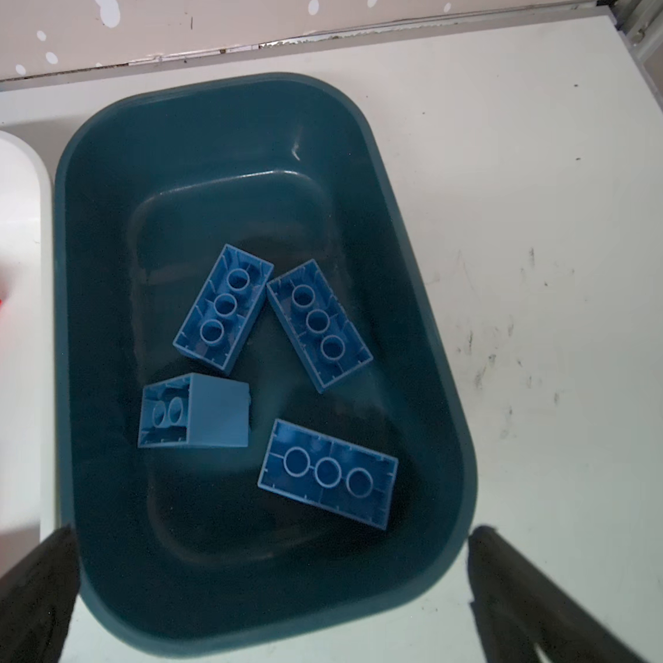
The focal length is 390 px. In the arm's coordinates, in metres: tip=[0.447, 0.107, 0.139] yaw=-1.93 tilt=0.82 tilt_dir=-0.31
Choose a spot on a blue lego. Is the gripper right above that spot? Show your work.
Blue lego: pixel (317, 469)
Going straight down, the gripper lands at: (282, 509)
Gap right in the picture ≈ 0.018 m
Gap up in the picture ≈ 0.018 m
Picture right, in the arm's axes = (cos(yaw), sin(yaw)) = (cos(-1.93), sin(-1.93)) = (-0.352, -0.936)
Picture up, in the arm's axes = (-sin(yaw), cos(yaw)) = (0.936, -0.352)
Move = gap right * picture right + gap up * picture up = 0.018 * (-0.352, -0.936) + 0.018 * (0.936, -0.352) = (0.011, -0.023) m
Target = tip + move = (0.447, 0.107) + (0.011, -0.023) = (0.458, 0.084) m
Distance to move = sqrt(0.011^2 + (-0.023)^2) = 0.025 m
Lined up (within 0.02 m)? 0.025 >= 0.02, so no
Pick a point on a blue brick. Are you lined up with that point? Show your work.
Blue brick: pixel (332, 351)
Going straight down, the gripper lands at: (282, 509)
Gap right in the picture ≈ 0.028 m
Gap up in the picture ≈ 0.076 m
Picture right, in the arm's axes = (cos(yaw), sin(yaw)) = (cos(-1.93), sin(-1.93)) = (-0.352, -0.936)
Picture up, in the arm's axes = (-sin(yaw), cos(yaw)) = (0.936, -0.352)
Move = gap right * picture right + gap up * picture up = 0.028 * (-0.352, -0.936) + 0.076 * (0.936, -0.352) = (0.061, -0.053) m
Target = tip + move = (0.447, 0.107) + (0.061, -0.053) = (0.508, 0.054) m
Distance to move = sqrt(0.061^2 + (-0.053)^2) = 0.081 m
Lined up (within 0.02 m)? 0.081 >= 0.02, so no
